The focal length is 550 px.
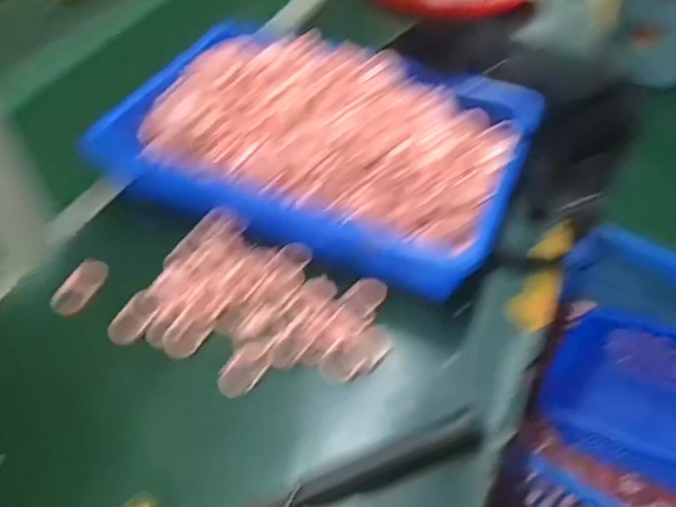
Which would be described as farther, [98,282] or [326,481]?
[98,282]

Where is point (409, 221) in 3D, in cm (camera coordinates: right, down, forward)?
(6.2, -2.8, 47.2)

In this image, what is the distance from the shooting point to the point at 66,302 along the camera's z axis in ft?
1.505

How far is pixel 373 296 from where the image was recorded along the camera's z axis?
0.451 meters

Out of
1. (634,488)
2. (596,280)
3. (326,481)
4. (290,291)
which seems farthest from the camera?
(596,280)

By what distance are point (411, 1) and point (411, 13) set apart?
0.057ft

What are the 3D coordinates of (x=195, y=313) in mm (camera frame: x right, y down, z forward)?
(-114, 48, 438)

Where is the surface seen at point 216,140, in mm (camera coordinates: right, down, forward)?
(-114, -106, 514)

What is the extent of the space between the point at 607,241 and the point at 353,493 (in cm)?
79.2

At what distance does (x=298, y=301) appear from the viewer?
0.448 m

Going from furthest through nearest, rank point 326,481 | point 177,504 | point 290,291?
point 177,504 → point 290,291 → point 326,481

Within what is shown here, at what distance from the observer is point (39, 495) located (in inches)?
17.41

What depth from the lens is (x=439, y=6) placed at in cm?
78.1

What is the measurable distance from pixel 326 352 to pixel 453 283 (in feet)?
0.391

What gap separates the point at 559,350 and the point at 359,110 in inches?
27.10

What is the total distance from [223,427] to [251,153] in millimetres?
286

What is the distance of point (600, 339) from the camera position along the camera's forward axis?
3.201 feet

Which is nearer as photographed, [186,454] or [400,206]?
[400,206]

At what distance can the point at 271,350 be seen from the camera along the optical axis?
0.422 meters

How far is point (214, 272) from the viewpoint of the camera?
0.463 meters

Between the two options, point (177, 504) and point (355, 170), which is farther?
point (177, 504)

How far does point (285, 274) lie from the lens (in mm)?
469

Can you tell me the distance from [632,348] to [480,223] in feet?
2.248
